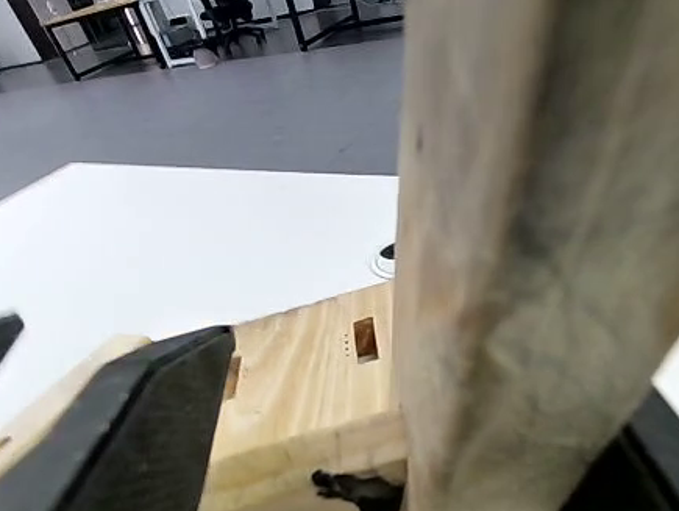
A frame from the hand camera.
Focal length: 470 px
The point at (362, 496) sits 8.1 centimetres from the camera.
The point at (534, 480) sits 6.0 centimetres from the camera.
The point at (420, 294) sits 6.5 centimetres from the camera.
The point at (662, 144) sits 3.5 centimetres from the camera.
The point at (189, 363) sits 8.1 centimetres from the camera.
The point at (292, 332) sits 15.4 centimetres from the camera.
